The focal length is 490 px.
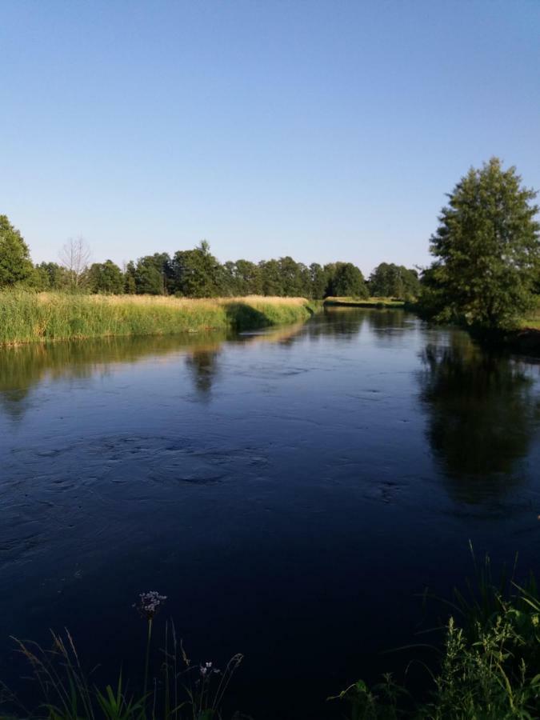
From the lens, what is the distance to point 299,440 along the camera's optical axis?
331 inches

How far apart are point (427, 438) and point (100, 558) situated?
19.4 feet

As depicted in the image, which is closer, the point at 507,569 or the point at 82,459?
the point at 507,569

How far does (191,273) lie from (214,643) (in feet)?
153

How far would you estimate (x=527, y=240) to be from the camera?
2342 centimetres

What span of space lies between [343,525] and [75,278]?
33.7 metres

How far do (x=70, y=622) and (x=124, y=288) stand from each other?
72.5 meters

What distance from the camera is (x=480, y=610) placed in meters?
3.23

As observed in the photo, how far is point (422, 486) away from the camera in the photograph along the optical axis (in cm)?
648

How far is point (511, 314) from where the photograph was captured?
2336 centimetres

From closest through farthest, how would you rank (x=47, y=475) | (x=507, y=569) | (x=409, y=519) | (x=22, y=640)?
(x=22, y=640) → (x=507, y=569) → (x=409, y=519) → (x=47, y=475)

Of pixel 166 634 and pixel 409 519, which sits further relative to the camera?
pixel 409 519

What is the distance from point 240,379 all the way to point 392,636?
10709 mm

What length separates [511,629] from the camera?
103 inches

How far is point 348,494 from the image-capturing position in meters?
6.20

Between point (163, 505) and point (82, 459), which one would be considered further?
point (82, 459)

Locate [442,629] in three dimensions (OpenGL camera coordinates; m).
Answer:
(1.30, -2.03, -3.71)

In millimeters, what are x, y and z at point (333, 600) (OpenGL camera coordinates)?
(522, -1987, -4074)

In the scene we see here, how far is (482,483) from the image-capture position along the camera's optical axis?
663 centimetres

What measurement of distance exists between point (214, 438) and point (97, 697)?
566 cm

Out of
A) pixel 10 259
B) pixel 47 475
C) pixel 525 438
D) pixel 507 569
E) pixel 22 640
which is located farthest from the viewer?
pixel 10 259

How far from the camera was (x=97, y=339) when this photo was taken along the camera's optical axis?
2338 centimetres

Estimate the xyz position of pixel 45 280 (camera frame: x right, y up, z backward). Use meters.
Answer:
(-19.84, 7.02, -43.50)
